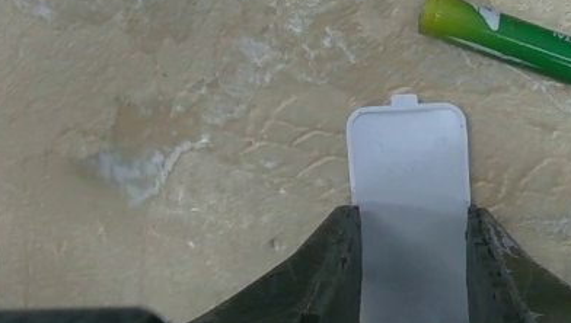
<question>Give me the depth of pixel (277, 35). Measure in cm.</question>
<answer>14.9 centimeters.</answer>
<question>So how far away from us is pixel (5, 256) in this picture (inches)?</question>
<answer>7.0 inches.</answer>
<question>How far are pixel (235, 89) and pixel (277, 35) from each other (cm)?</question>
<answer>1.6 centimeters.</answer>
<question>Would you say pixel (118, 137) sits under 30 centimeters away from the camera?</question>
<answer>Yes.</answer>
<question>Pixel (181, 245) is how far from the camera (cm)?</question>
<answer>16.6 centimeters.</answer>
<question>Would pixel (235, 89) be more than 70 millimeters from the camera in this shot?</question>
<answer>Yes.</answer>
